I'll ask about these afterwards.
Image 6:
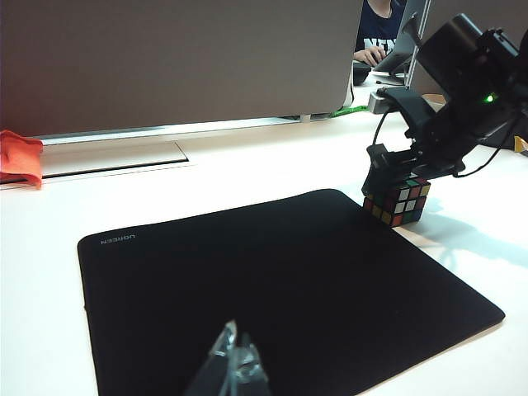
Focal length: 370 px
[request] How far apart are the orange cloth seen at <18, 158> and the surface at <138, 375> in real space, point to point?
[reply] 41.7 centimeters.
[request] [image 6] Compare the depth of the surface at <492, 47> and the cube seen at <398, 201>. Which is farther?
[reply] The cube seen at <398, 201>.
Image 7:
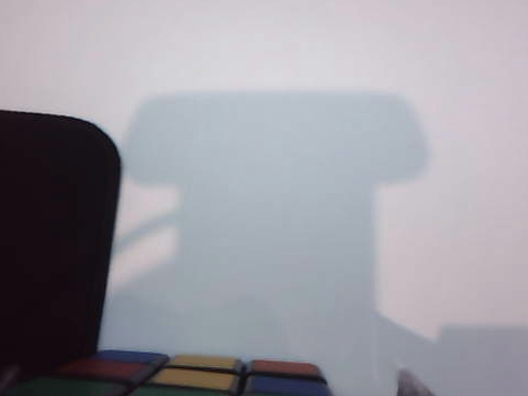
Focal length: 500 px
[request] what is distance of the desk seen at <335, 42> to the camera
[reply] 14.8 centimeters.
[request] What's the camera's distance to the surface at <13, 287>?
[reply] 13.6 centimeters.
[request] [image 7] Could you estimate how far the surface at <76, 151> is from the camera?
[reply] 14.1 centimeters.
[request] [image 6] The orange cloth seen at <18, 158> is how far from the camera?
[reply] 54.3 centimeters.
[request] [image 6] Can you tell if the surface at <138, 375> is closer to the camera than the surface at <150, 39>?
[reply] Yes.
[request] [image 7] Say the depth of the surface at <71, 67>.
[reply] 14.7 centimeters.
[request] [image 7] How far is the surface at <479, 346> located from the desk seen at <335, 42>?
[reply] 9.3 centimeters.
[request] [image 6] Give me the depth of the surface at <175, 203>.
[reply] 51.1 centimeters.
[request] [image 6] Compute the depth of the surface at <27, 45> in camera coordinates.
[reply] 56.4 centimeters.
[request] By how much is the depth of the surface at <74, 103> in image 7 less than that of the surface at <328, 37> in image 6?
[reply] 64.3 centimeters.
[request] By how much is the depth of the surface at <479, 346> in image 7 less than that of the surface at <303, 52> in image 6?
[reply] 64.2 centimeters.
